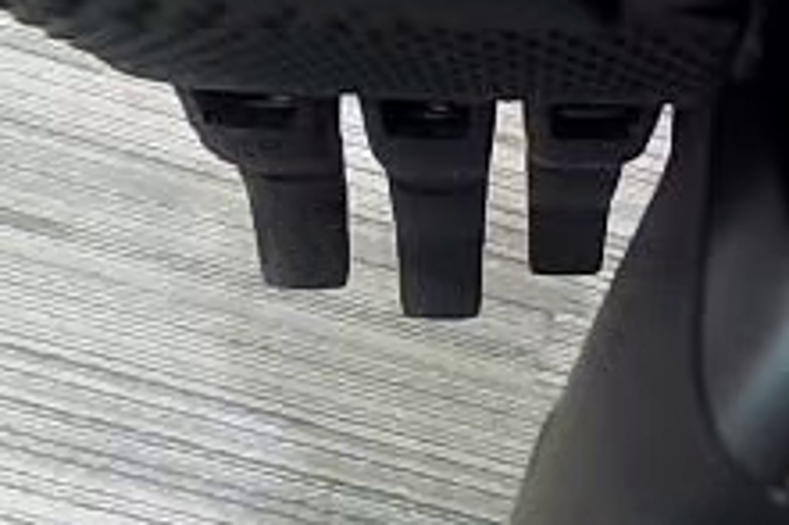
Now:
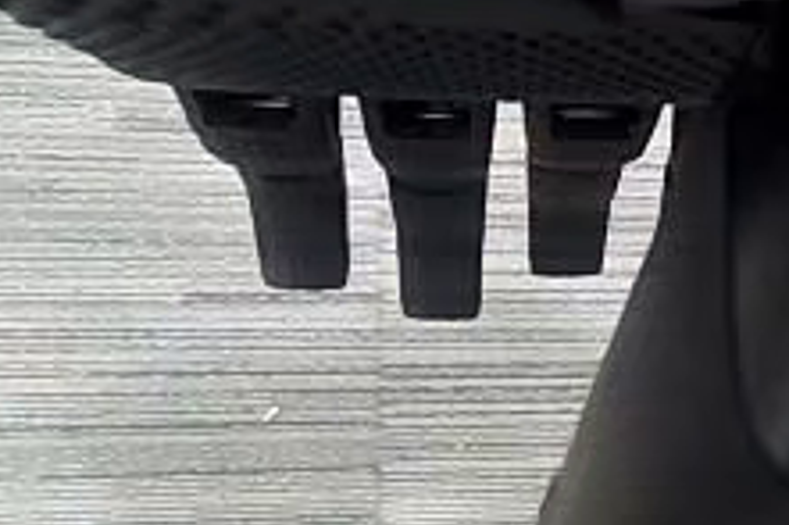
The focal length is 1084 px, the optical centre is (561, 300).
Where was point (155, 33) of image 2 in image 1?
on the gripper
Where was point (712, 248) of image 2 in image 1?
on the gripper
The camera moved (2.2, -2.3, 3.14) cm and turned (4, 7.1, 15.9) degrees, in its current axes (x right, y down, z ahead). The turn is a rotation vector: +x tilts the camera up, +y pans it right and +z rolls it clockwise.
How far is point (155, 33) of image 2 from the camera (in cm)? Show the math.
Match in image 1: it moves with the camera, so can't triangulate
Estimated depth ≈ 7.4 cm
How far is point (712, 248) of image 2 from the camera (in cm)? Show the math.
Match in image 1: it moves with the camera, so can't triangulate
Estimated depth ≈ 7.0 cm
